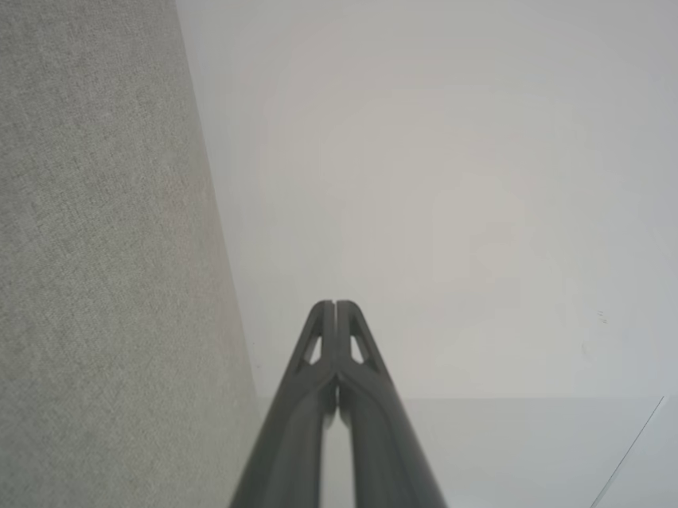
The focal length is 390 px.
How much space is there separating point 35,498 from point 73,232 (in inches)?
4.79

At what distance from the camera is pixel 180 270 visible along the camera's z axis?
0.30 metres

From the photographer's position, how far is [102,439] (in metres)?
0.21

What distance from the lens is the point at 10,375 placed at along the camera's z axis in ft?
0.52

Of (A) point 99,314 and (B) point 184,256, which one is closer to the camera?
(A) point 99,314

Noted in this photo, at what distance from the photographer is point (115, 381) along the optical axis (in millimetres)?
222

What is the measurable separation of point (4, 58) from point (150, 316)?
162 mm

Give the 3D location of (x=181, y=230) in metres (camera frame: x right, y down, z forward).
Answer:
(-0.125, -0.018, 0.310)

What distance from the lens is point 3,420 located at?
0.506 feet

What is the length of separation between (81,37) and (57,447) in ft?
0.68

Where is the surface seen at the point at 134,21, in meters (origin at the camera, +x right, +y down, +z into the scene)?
(-0.136, -0.155, 0.253)

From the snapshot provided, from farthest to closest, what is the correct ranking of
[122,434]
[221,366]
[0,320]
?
[221,366] → [122,434] → [0,320]

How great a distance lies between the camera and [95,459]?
204mm

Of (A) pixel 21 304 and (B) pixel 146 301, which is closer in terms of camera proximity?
(A) pixel 21 304

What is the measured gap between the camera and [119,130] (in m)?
0.23

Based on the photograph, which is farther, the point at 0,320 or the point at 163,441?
the point at 163,441

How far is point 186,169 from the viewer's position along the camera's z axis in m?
0.33

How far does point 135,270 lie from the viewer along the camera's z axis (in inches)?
9.64

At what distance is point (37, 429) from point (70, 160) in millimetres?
127

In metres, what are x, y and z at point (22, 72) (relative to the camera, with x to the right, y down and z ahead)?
(-0.137, -0.079, 0.164)

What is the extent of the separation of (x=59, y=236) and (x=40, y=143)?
4.3 cm

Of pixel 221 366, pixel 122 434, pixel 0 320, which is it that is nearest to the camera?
pixel 0 320

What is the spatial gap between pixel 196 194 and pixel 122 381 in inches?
6.80
